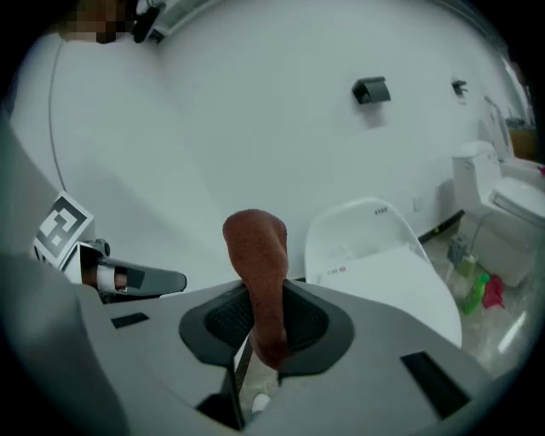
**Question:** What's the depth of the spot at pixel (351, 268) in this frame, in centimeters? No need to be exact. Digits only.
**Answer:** 35

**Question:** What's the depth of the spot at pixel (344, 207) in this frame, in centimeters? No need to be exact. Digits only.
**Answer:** 42

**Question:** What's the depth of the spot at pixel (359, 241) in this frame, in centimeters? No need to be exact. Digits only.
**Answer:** 40

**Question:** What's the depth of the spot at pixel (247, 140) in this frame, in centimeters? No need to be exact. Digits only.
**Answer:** 67

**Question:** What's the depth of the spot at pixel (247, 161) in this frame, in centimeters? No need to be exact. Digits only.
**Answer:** 71

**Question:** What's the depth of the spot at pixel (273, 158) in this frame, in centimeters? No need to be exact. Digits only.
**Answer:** 68

